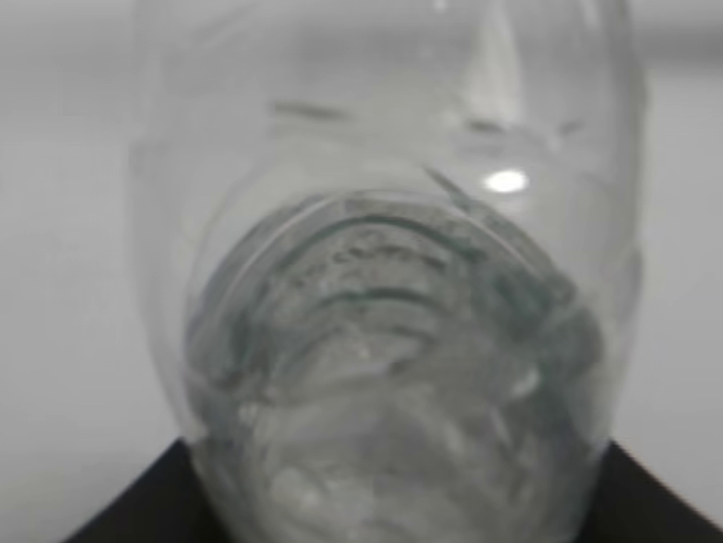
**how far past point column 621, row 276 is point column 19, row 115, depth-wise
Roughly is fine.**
approximately 9 centimetres

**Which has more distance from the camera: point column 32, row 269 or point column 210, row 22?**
point column 210, row 22

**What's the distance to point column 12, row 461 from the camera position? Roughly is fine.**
approximately 18 centimetres

